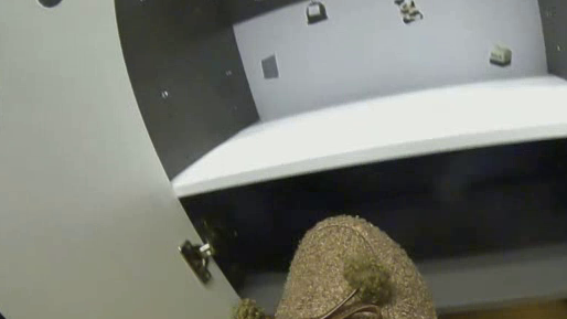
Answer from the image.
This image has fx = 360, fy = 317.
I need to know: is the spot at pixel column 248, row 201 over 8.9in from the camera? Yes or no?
Yes.
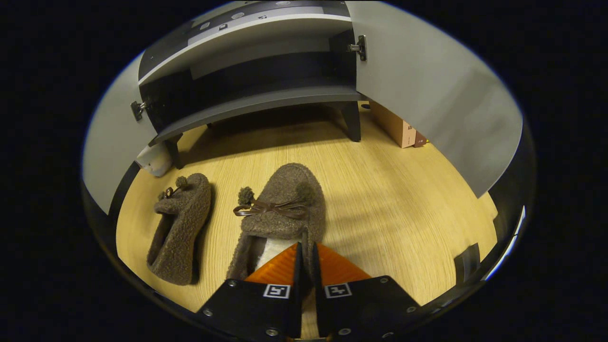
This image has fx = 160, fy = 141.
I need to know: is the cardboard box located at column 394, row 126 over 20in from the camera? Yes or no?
No.
